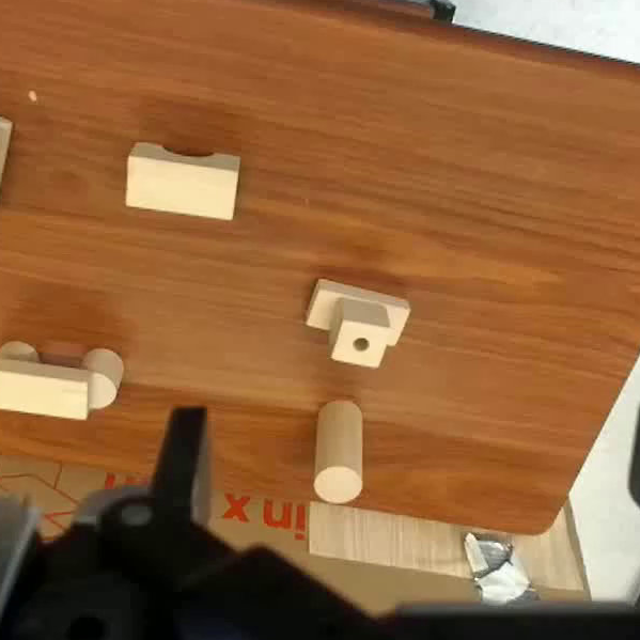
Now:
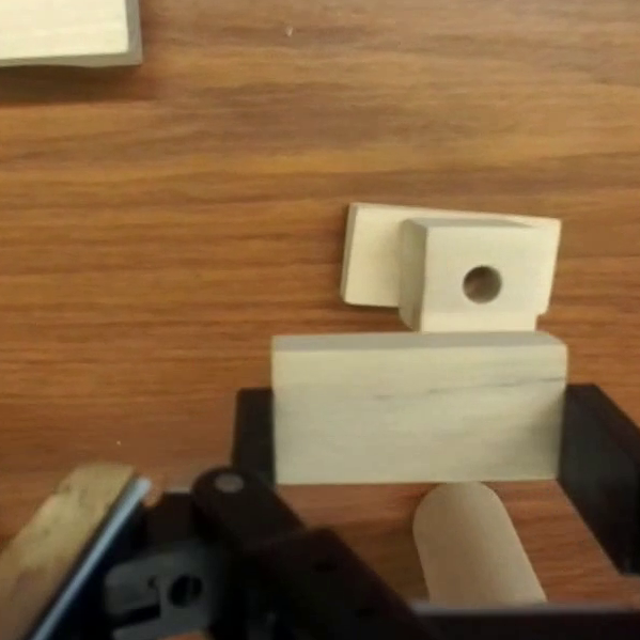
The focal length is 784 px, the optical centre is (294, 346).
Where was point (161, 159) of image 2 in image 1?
[233, 241]
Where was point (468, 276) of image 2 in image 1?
[356, 340]
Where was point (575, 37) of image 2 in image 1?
[437, 227]
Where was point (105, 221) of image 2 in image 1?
[201, 263]
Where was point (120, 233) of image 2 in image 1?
[207, 269]
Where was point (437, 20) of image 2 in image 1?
[374, 208]
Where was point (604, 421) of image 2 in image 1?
on the gripper
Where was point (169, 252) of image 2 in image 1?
[228, 281]
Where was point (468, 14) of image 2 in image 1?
[390, 208]
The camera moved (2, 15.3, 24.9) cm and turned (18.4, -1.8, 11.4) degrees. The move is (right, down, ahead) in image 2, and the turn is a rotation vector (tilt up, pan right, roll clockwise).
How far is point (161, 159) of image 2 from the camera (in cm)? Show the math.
Match in image 1: (233, 241)
Lens distortion: small
Without the rotation = (233, 241) rotated by (-18.4, 1.8, -11.4) degrees = (263, 505)
Shift in y = 505 - 159 = 346 px
Pixels from centre = 505 - 346 = 159 px
Depth = (focal length * move down - pixels from centre * move ahead) / shift = (784 * 15.3 - 159 * 24.9) / 346 = (11995.2 - 3959.1) / 346 = 8036.1 / 346 = 23.2 cm
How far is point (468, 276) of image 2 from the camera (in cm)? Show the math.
Match in image 1: (356, 340)
Lens distortion: small
Without the rotation = (356, 340) rotated by (-18.4, 1.8, -11.4) degrees = (408, 583)
Shift in y = 583 - 276 = 307 px
Pixels from centre = 583 - 346 = 237 px
Depth = (focal length * move down - pixels from centre * move ahead) / shift = (784 * 15.3 - 237 * 24.9) / 307 = (11995.2 - 5901.3) / 307 = 6093.9 / 307 = 19.8 cm
